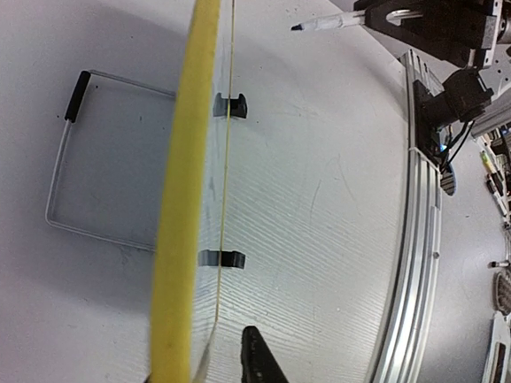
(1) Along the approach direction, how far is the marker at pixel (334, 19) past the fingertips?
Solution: 13.0 cm.
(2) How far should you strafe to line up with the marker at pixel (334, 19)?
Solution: Right: 7.2 cm.
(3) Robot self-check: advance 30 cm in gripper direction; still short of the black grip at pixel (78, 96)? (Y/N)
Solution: N.
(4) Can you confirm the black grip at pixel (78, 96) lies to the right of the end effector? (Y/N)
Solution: N.
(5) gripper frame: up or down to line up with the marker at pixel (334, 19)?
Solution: Up.
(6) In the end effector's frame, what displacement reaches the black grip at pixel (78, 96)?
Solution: Left: 13.3 cm, up: 5.2 cm and forward: 20.0 cm.
